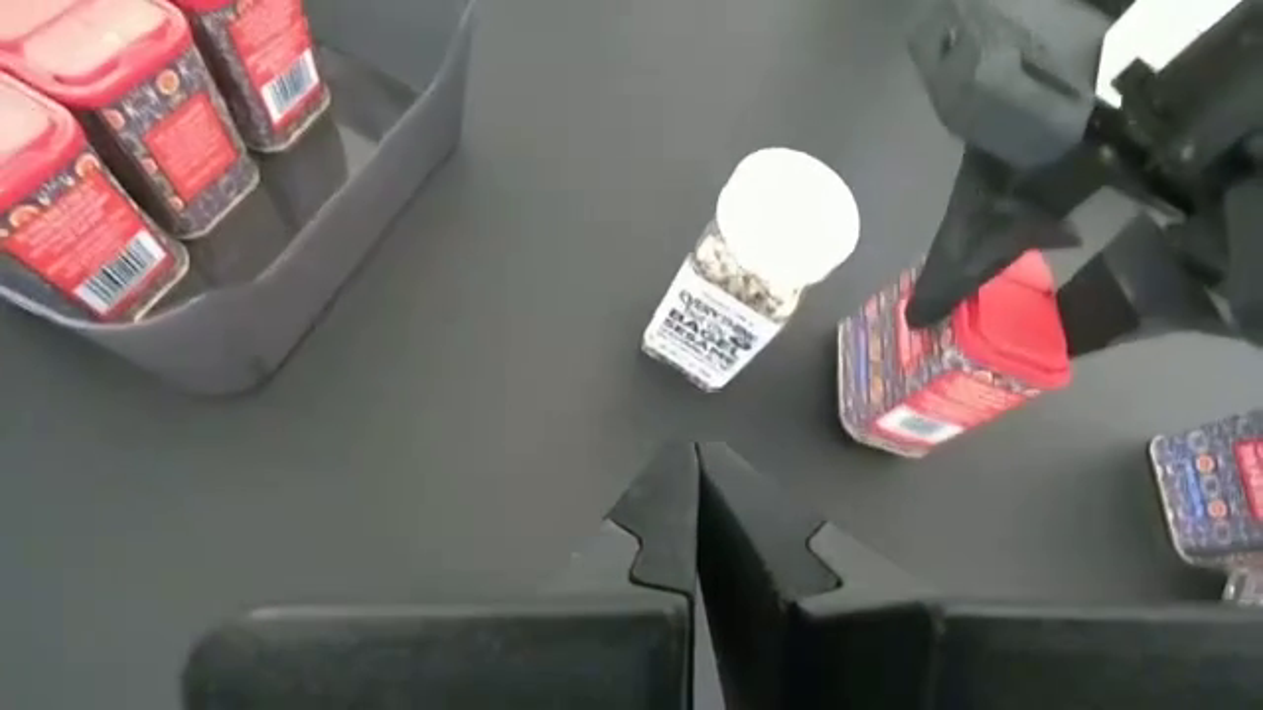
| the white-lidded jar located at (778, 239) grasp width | 3.8 centimeters |
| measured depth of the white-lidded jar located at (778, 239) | 20.0 centimeters |
